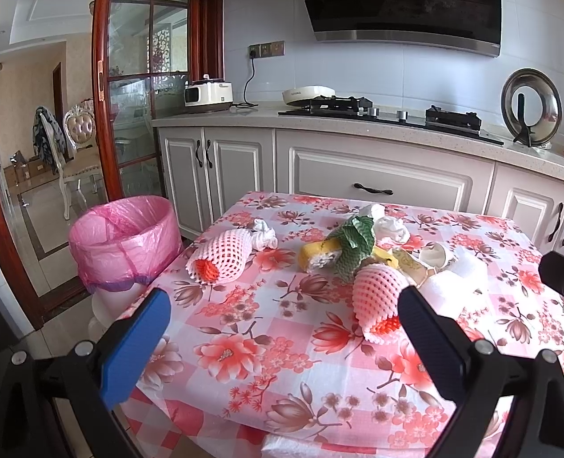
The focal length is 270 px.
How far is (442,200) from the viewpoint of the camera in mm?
723

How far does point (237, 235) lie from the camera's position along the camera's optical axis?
44.1 centimetres

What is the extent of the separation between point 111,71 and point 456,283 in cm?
167.8

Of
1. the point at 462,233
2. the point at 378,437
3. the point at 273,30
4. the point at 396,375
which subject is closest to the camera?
the point at 378,437

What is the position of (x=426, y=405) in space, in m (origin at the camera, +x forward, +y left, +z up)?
(0.227, -0.158, -0.199)

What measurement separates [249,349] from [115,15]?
1707 mm

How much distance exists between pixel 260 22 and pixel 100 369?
179.9cm

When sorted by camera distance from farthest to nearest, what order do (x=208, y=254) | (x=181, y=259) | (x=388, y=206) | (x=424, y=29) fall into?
(x=424, y=29) → (x=388, y=206) → (x=181, y=259) → (x=208, y=254)

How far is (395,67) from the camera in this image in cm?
107.8

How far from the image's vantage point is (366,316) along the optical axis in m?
0.304

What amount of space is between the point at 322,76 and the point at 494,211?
3.592 feet

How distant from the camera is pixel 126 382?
0.229 ft

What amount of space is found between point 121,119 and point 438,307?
64.15 inches

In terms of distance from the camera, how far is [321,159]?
895 millimetres

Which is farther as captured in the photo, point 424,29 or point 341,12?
point 341,12

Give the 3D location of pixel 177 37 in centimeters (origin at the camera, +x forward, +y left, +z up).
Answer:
(135.4, 68.5, 121.8)

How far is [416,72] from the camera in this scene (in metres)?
1.034

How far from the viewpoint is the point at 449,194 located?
2.312 feet

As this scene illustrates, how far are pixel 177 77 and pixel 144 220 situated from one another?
4.393 ft

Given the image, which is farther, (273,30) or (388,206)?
(273,30)

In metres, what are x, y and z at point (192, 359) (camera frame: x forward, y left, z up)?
(0.302, 0.112, -0.164)

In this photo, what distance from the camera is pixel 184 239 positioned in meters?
1.647

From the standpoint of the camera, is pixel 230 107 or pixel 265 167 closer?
pixel 265 167
